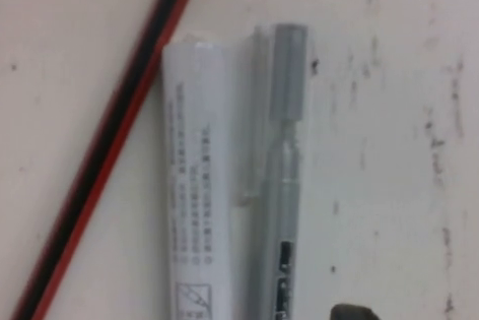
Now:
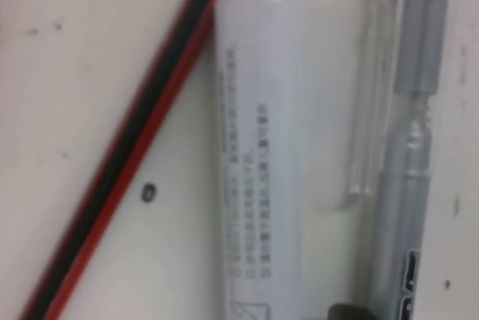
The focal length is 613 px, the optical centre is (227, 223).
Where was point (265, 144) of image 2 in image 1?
[207, 159]
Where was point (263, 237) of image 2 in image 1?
[206, 231]
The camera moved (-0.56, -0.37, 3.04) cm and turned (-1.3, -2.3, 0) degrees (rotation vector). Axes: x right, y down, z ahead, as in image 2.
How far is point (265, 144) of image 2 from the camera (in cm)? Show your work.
Same point in image 1: (207, 159)
Lens distortion: small
Without the rotation = (207, 159) rotated by (1.3, 2.3, 0) degrees = (232, 145)
Disparity in x = 232 - 265 = -33 px
Pixels from centre = 232 - 227 = 5 px
Depth = (focal length × move right - pixels from centre × move ahead) / disparity = (613 × (-0.56) - 5 × 3.04) / (-33) = (-343.28 - 15.2) / (-33) = -358.48 / (-33) = 10.9 cm
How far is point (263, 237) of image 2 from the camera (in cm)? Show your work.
Same point in image 1: (206, 231)
Lens distortion: small
Without the rotation = (206, 231) rotated by (1.3, 2.3, 0) degrees = (231, 217)
Disparity in x = 231 - 263 = -32 px
Pixels from centre = 231 - 227 = 4 px
Depth = (focal length × move right - pixels from centre × move ahead) / disparity = (613 × (-0.56) - 4 × 3.04) / (-32) = (-343.28 - 12.16) / (-32) = -355.44 / (-32) = 11.1 cm
